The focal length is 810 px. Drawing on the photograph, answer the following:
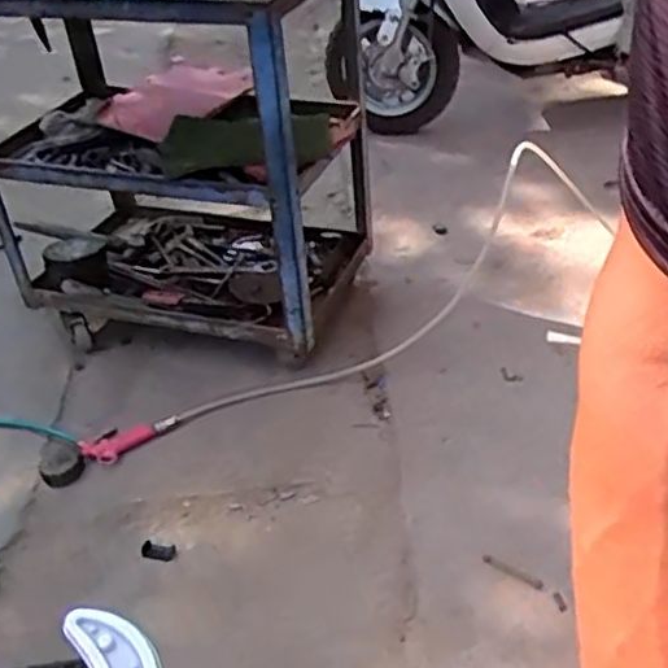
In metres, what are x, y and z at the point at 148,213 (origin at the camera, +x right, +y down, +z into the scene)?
(-0.394, -0.256, 1.731)

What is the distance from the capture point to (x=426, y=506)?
1.261 meters

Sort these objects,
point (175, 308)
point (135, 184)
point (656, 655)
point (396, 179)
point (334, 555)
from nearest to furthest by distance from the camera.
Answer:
1. point (656, 655)
2. point (334, 555)
3. point (135, 184)
4. point (175, 308)
5. point (396, 179)

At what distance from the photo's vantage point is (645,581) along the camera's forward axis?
27.0 centimetres

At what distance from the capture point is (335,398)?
4.780ft

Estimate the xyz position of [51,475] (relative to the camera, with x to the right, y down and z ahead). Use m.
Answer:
(-0.461, 0.230, 1.347)

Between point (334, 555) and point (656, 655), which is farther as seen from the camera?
point (334, 555)

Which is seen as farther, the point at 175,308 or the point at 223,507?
the point at 175,308

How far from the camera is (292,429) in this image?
1.407m

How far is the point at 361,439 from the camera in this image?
137.8 centimetres

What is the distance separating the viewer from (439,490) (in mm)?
1285

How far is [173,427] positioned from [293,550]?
327 mm

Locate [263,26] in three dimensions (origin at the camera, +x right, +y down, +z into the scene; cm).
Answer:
(-9.4, -41.4, 108.7)

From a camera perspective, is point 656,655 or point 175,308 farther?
point 175,308

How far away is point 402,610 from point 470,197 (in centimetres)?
109.2

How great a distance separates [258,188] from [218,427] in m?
0.420

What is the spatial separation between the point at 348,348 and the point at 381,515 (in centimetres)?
37.2

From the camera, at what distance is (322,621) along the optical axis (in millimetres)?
1131

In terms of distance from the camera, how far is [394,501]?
1277mm

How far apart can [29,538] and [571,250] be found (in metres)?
1.180

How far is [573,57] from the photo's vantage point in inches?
77.95

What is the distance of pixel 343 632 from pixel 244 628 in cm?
13.6

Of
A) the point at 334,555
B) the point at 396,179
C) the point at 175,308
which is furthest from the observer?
the point at 396,179
